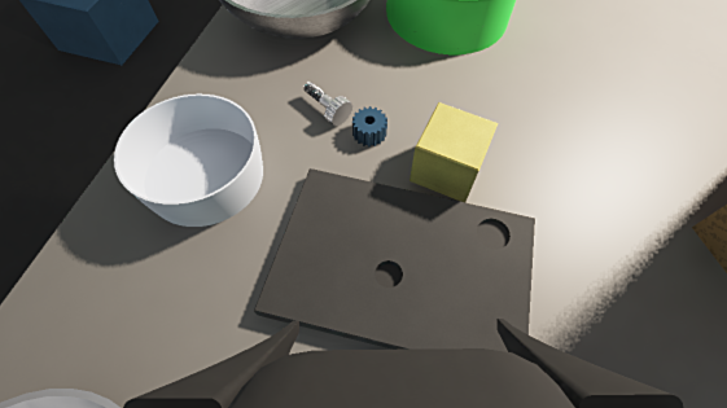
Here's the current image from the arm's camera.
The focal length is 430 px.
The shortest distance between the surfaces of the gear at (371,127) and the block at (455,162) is 1.1 inches.
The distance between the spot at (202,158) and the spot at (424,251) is 5.9 inches.
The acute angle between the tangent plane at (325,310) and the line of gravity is 90°.
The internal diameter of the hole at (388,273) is 0.6 inches.
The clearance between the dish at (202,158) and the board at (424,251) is 1.1 inches.
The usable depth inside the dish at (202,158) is 1.1 inches.
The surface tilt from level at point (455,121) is 0°.
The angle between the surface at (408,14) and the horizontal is 90°.
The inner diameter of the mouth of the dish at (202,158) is 2.9 inches.
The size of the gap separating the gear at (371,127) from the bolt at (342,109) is 0.3 inches.
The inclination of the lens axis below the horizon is 61°.
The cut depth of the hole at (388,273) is 0.2 inches.
